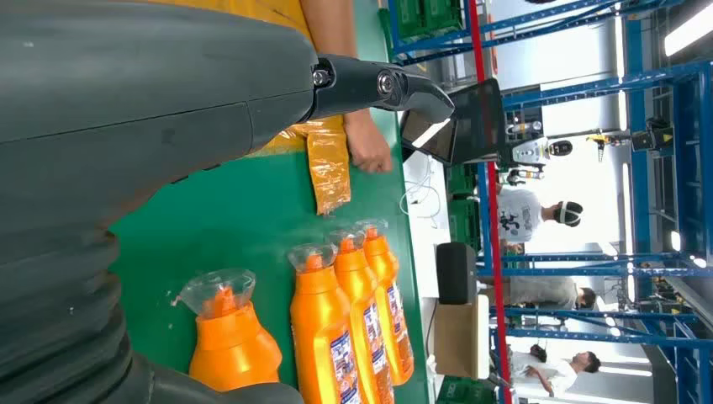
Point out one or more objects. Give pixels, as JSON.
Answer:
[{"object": "bottles", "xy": [231, 345]}]

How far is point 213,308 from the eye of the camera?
0.292 m
